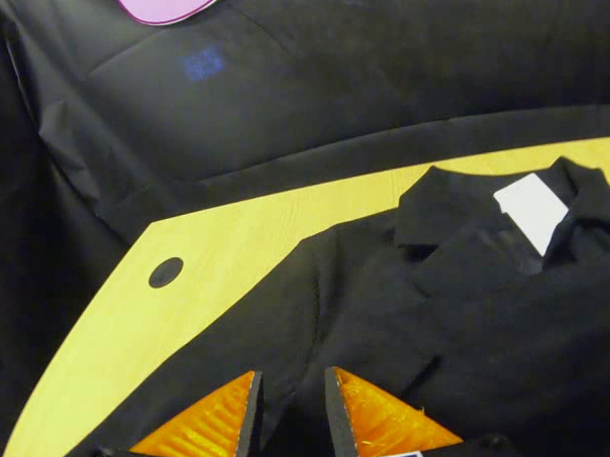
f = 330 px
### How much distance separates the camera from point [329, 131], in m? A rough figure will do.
Approx. 0.54 metres

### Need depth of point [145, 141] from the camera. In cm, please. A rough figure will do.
Approx. 60 centimetres

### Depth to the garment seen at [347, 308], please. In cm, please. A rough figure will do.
Approx. 22 centimetres

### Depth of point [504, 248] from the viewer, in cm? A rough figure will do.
Approx. 21 centimetres

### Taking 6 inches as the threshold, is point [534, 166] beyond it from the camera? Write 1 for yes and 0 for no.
1

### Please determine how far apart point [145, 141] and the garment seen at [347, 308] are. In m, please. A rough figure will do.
Approx. 0.58 metres

